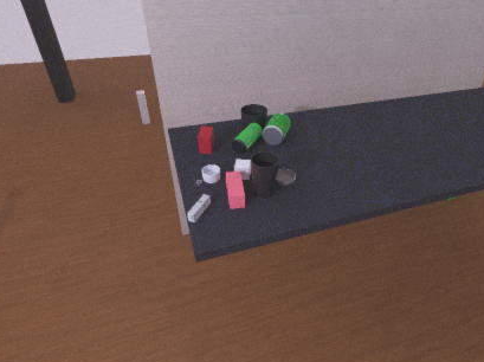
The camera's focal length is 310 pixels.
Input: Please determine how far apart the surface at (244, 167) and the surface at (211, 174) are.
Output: ~0.104 meters
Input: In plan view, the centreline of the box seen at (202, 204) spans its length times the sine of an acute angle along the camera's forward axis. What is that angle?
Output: ~65 deg
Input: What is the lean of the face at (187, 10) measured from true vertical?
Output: ~0 deg
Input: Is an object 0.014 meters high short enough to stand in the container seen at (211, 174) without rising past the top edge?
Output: Yes
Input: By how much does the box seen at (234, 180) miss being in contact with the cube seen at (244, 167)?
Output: ~0.016 meters
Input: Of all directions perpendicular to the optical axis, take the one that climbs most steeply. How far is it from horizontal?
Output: ~52 deg
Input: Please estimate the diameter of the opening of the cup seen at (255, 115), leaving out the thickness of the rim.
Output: ~0.094 meters
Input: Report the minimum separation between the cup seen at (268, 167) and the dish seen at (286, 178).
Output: ~0.020 meters
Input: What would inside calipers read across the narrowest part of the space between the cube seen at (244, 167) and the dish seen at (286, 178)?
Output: ~0.069 meters
